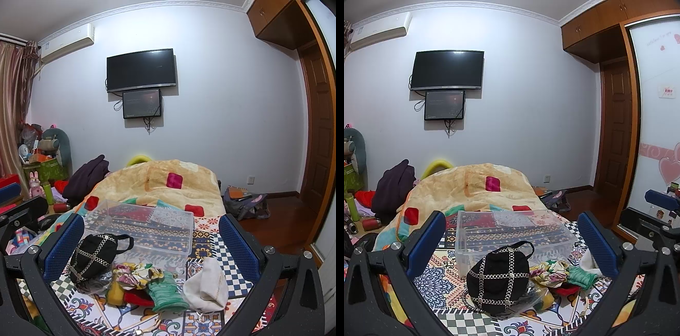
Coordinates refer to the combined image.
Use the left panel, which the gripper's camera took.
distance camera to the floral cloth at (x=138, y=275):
8.4 inches.
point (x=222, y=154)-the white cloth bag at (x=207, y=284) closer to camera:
The white cloth bag at (x=207, y=284).
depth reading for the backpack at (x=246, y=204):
53.1 inches.
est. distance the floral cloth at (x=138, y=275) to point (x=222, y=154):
63.9 inches.
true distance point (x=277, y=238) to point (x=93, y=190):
60.0 inches.
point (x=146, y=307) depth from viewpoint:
7.8 inches.
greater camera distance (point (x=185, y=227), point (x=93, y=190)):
Point (x=93, y=190).
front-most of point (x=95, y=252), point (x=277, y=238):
Point (x=95, y=252).
